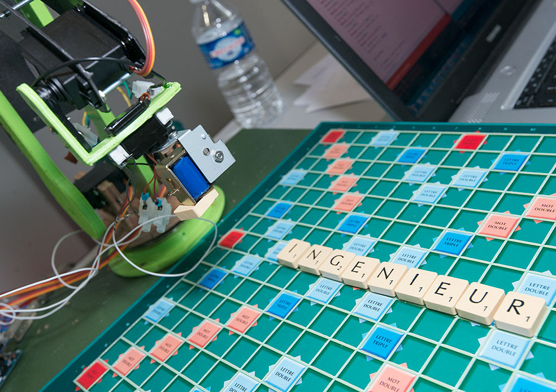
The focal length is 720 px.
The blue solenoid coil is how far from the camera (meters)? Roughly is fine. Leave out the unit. 0.51
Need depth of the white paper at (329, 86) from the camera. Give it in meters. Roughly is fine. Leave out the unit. 0.87
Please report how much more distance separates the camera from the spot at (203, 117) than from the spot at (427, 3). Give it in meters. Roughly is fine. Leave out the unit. 0.22
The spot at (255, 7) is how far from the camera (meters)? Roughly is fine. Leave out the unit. 0.98
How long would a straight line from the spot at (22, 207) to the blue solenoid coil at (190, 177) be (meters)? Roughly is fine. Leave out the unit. 0.32
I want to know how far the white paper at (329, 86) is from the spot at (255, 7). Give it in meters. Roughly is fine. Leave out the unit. 0.19
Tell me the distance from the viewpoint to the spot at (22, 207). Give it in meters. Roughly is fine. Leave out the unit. 0.75
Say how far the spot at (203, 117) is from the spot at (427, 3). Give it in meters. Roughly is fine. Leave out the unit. 0.34
